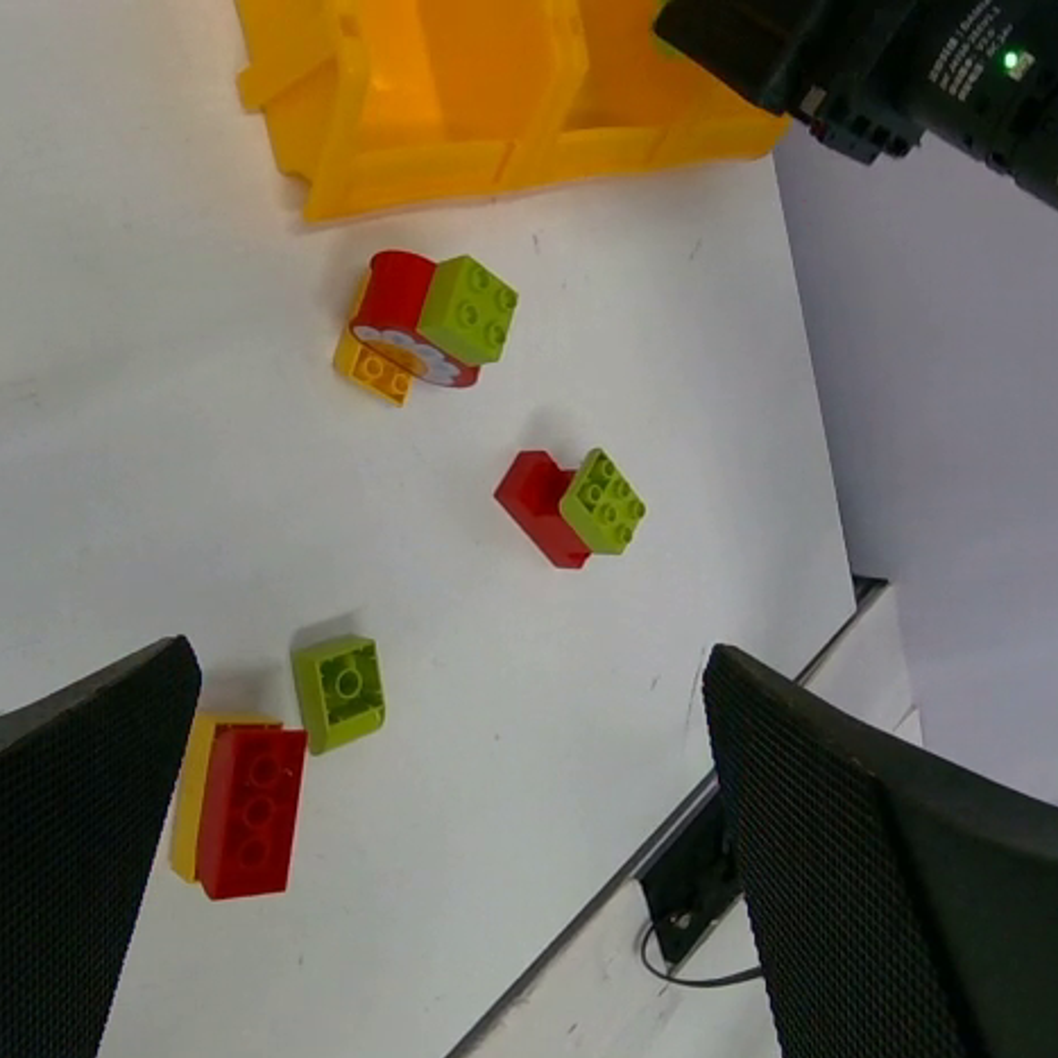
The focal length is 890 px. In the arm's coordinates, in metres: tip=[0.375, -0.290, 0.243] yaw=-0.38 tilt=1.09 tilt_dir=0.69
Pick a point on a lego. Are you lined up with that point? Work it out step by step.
Lego: at (336, 673)
Going straight down, the gripper lands at: (43, 597)
Offset right in the picture ≈ 0.116 m
Offset up in the picture ≈ -0.034 m
Picture right, in the arm's axes = (cos(yaw), sin(yaw)) = (cos(-0.38), sin(-0.38)) = (0.929, -0.371)
Picture up, in the arm's axes = (-sin(yaw), cos(yaw)) = (0.371, 0.929)
Move = offset right * picture right + offset up * picture up = 0.116 * (0.929, -0.371) + (-0.034) * (0.371, 0.929) = (0.095, -0.075) m
New position = tip + move = (0.375, -0.290) + (0.095, -0.075) = (0.470, -0.365) m
Length of the move = sqrt(0.095^2 + (-0.075)^2) = 0.121 m
Lined up (within 0.02 m)? 0.121 >= 0.02, so no
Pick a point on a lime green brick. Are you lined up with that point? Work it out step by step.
Lime green brick: at (467, 318)
Going straight down, the gripper lands at: (43, 597)
Offset right in the picture ≈ 0.135 m
Offset up in the picture ≈ 0.112 m
Picture right, in the arm's axes = (cos(yaw), sin(yaw)) = (cos(-0.38), sin(-0.38)) = (0.929, -0.371)
Picture up, in the arm's axes = (-sin(yaw), cos(yaw)) = (0.371, 0.929)
Move = offset right * picture right + offset up * picture up = 0.135 * (0.929, -0.371) + 0.112 * (0.371, 0.929) = (0.167, 0.054) m
New position = tip + move = (0.375, -0.290) + (0.167, 0.054) = (0.542, -0.236) m
Length of the move = sqrt(0.167^2 + 0.054^2) = 0.176 m
Lined up (within 0.02 m)? 0.176 >= 0.02, so no
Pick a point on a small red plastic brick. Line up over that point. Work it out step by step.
Small red plastic brick: at (254, 769)
Going straight down, the gripper lands at: (43, 597)
Offset right in the picture ≈ 0.068 m
Offset up in the picture ≈ -0.065 m
Picture right, in the arm's axes = (cos(yaw), sin(yaw)) = (cos(-0.38), sin(-0.38)) = (0.929, -0.371)
Picture up, in the arm's axes = (-sin(yaw), cos(yaw)) = (0.371, 0.929)
Move = offset right * picture right + offset up * picture up = 0.068 * (0.929, -0.371) + (-0.065) * (0.371, 0.929) = (0.039, -0.086) m
New position = tip + move = (0.375, -0.290) + (0.039, -0.086) = (0.414, -0.376) m
Length of the move = sqrt(0.039^2 + (-0.086)^2) = 0.094 m
Lined up to begin with (within 0.02 m)? 0.094 >= 0.02, so no
